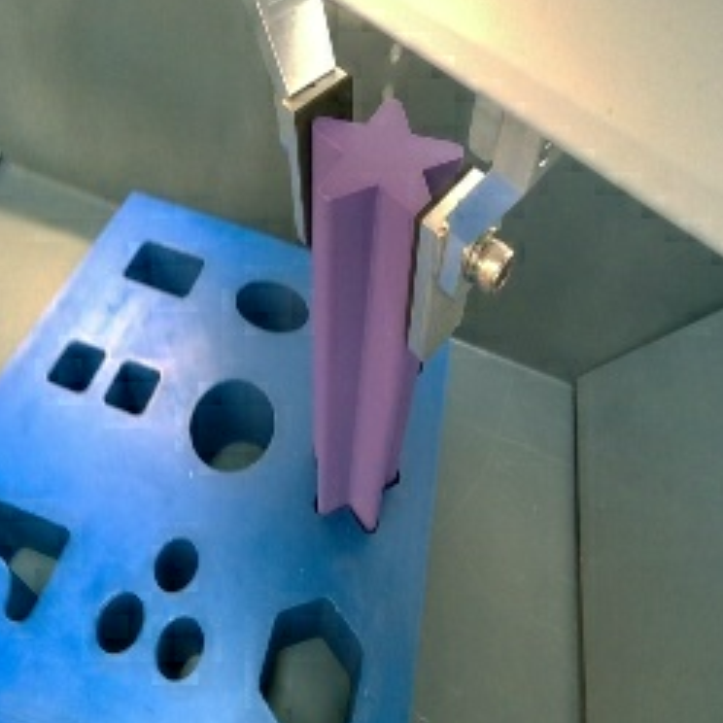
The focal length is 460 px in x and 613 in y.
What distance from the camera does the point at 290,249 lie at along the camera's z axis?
0.997 feet

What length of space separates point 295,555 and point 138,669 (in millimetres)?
71

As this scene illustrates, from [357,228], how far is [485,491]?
215 millimetres

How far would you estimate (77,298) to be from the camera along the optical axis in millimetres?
260

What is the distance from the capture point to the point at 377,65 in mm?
285

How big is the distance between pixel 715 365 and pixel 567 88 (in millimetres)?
278

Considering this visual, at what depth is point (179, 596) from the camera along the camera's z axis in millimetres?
194

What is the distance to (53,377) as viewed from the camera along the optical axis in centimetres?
23.9

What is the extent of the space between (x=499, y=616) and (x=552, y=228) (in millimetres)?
187

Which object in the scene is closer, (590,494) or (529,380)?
(590,494)

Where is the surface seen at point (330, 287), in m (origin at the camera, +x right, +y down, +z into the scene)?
(-0.009, -0.016, 0.129)

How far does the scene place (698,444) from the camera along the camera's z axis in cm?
26.3

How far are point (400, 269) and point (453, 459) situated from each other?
0.202 meters

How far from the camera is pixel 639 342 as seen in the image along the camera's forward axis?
0.324 meters

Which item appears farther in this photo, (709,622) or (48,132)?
(48,132)

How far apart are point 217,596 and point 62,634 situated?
0.061 m

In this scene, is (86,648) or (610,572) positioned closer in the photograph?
(86,648)

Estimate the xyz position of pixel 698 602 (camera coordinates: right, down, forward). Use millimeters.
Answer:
(168, 90, 228)

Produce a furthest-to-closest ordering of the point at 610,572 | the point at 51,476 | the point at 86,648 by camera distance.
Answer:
the point at 610,572, the point at 51,476, the point at 86,648

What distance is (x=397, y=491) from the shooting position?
0.764ft

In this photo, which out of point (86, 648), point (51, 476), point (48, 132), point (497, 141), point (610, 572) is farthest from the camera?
point (48, 132)

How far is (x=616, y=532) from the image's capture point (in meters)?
0.271

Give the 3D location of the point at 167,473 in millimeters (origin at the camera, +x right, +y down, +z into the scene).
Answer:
(-94, 41, 219)
